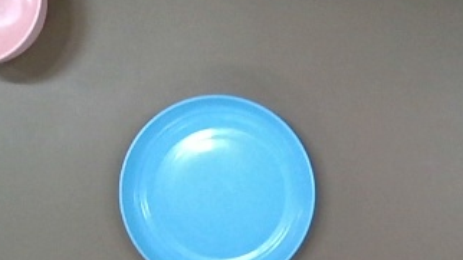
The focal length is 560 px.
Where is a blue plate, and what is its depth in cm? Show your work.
Pixel: (217, 193)
Edge pixels: (118, 193), (315, 193)
Size in pixels = 315 − 118 = 197 px
Real size ≈ 20.0 cm
Distance = focal length × real size / size in pixels = 560 × 20.0 / 197 = 56.9 cm
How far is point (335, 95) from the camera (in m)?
0.58
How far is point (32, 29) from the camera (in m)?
0.53
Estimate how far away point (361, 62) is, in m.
0.58
